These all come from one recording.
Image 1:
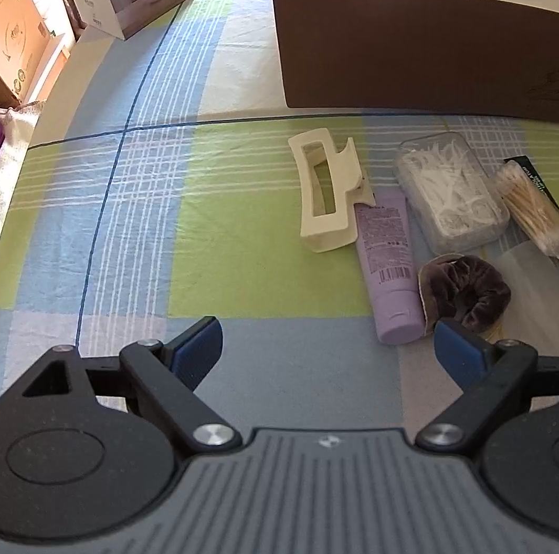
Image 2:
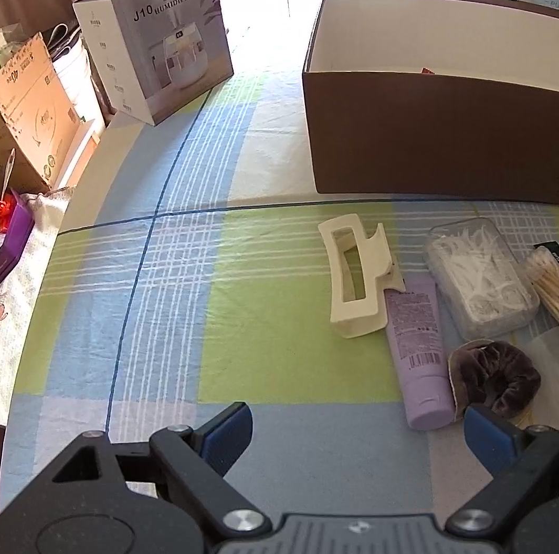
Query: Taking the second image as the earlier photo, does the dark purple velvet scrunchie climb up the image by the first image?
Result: Yes
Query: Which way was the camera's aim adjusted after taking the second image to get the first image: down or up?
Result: Down
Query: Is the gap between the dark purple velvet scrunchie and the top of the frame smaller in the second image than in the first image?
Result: No
